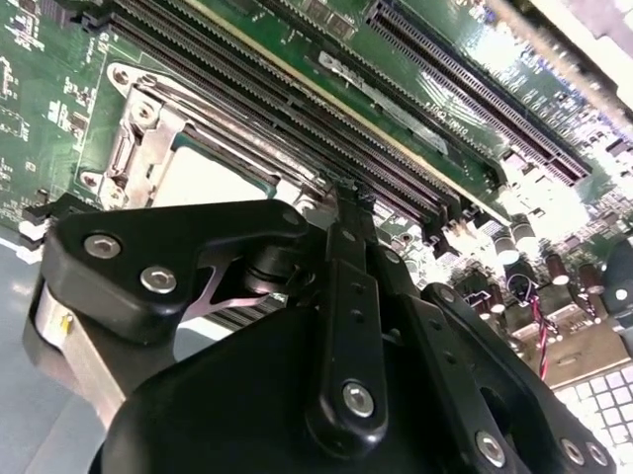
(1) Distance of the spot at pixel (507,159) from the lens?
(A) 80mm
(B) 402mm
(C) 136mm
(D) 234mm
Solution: C
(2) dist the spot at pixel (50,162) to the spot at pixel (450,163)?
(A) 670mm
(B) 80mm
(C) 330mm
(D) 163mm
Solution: D
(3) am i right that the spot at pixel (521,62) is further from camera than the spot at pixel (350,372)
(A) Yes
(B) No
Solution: A
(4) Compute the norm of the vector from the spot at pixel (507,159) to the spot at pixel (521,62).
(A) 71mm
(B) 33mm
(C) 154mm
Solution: B
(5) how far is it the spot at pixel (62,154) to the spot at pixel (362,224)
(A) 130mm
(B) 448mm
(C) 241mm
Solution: A
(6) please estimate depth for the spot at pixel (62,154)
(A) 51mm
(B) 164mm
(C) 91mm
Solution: B
